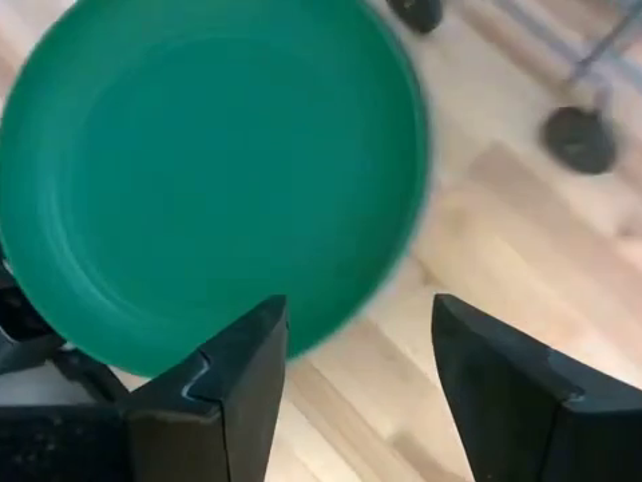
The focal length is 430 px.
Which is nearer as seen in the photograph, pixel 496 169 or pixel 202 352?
pixel 202 352

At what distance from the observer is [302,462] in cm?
26.3

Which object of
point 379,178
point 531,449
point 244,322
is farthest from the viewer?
point 379,178

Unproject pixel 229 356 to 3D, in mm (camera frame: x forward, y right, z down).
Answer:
(72, -15, 19)

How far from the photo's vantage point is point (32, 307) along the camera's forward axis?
268mm

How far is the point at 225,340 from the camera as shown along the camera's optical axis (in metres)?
0.079

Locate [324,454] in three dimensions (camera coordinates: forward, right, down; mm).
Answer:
(262, 2, 128)

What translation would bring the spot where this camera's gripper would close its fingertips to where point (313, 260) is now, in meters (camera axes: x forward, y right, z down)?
(0.151, -0.018, -0.006)

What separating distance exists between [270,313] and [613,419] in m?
0.062

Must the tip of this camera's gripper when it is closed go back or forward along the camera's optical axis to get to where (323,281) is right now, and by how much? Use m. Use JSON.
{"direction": "forward", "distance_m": 0.148}

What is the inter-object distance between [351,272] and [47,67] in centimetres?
22.9

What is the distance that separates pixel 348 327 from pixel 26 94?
0.247m

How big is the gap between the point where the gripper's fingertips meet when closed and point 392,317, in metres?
0.161

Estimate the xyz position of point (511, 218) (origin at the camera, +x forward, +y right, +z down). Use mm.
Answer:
(260, 115, -13)

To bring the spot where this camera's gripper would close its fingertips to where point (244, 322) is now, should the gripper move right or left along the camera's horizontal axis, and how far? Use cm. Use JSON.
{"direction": "left", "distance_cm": 2.9}

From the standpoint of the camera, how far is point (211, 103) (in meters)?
0.281

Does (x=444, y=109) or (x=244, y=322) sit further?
(x=444, y=109)

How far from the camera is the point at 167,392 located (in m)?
0.061

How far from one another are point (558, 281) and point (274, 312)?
0.219 m

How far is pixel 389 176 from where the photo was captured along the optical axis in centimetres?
25.4

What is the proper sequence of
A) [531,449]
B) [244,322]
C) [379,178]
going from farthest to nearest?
1. [379,178]
2. [244,322]
3. [531,449]

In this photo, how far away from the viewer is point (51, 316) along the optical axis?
260 millimetres

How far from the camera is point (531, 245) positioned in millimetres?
257

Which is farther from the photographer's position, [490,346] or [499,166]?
[499,166]

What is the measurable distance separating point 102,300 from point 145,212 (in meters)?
0.061

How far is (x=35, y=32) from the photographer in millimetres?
321

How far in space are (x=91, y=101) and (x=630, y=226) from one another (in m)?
0.346
